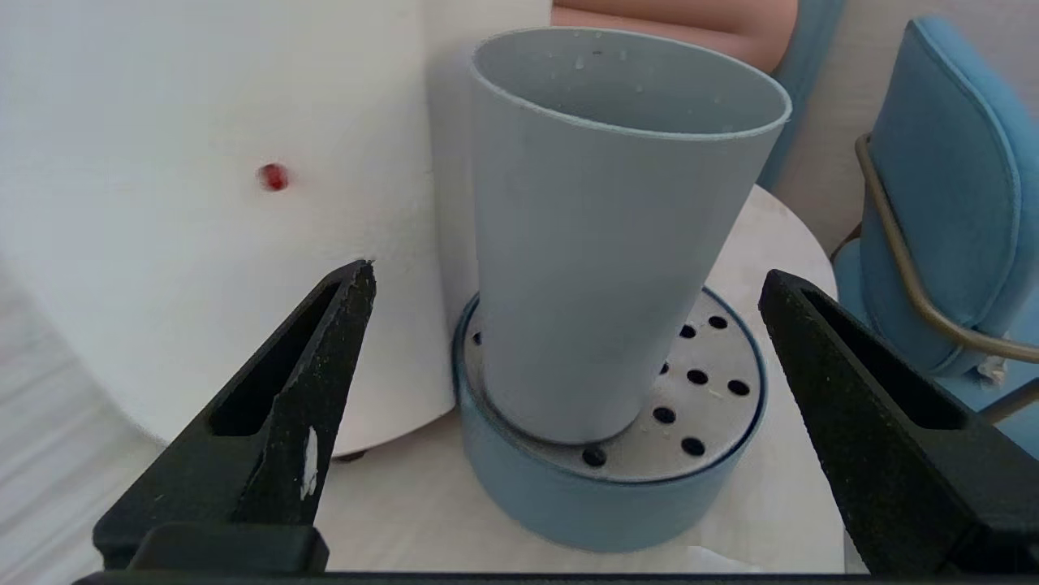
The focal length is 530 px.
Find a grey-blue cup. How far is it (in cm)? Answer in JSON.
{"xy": [611, 216], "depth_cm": 11.6}
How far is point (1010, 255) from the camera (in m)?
0.512
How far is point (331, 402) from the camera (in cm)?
10.5
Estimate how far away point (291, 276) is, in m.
0.165
